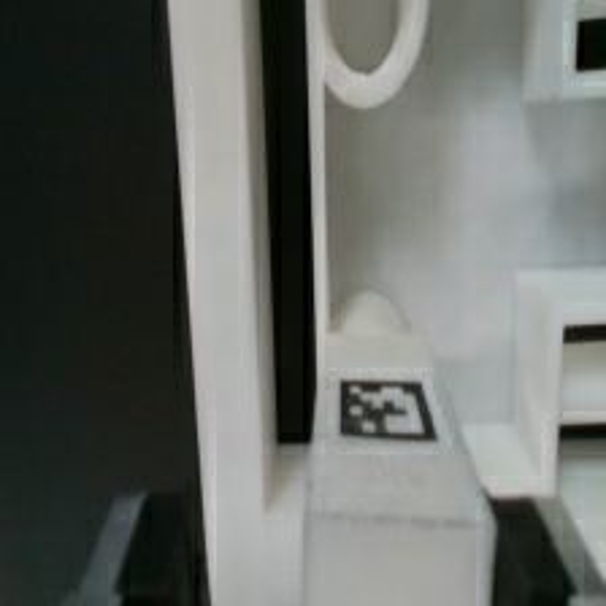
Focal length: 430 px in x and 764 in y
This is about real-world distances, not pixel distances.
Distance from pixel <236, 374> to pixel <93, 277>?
approx. 6.8 centimetres
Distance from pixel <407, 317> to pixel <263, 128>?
approx. 6.2 centimetres
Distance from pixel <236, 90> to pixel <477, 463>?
approx. 10.5 centimetres
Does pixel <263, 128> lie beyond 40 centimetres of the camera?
no
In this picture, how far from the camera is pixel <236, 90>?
approx. 11.9 centimetres
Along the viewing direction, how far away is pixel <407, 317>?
approx. 15.2 centimetres
